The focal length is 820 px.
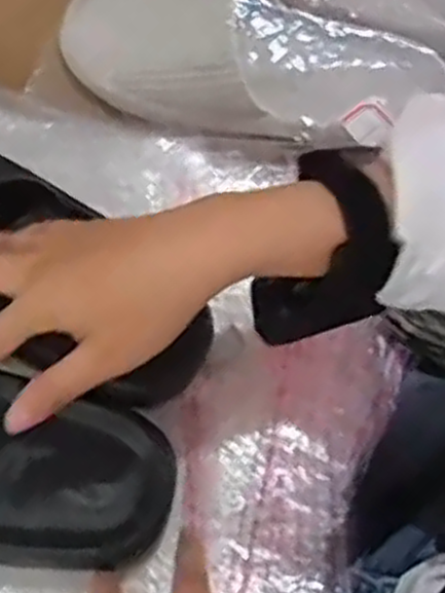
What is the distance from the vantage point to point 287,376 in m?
0.482

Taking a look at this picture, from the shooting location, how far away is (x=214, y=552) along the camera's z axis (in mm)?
454

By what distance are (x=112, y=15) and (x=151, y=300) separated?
0.258 meters

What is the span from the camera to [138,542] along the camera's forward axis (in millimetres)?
437

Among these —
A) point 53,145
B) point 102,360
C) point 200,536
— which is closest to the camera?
point 102,360

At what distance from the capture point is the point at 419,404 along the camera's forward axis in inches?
24.38

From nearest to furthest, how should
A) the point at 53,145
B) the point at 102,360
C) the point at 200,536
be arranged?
1. the point at 102,360
2. the point at 200,536
3. the point at 53,145

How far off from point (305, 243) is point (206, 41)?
0.675 ft

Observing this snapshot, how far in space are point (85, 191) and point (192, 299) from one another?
0.496 ft

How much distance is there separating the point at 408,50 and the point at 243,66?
10.3 cm

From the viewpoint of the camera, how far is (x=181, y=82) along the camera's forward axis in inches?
20.99

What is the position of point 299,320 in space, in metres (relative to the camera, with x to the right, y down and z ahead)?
(0.038, 0.011, 0.424)

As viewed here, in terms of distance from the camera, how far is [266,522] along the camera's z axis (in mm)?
462

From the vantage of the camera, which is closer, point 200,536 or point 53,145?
point 200,536

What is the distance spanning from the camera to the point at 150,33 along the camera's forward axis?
1.733 feet

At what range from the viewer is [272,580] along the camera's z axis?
17.89 inches

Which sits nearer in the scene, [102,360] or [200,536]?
[102,360]

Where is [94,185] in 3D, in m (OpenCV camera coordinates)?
(-0.081, -0.070, 0.502)

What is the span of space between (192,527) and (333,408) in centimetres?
10.4

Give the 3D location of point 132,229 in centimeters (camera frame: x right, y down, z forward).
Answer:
(-4.3, -3.2, 38.3)

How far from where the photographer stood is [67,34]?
1.819ft
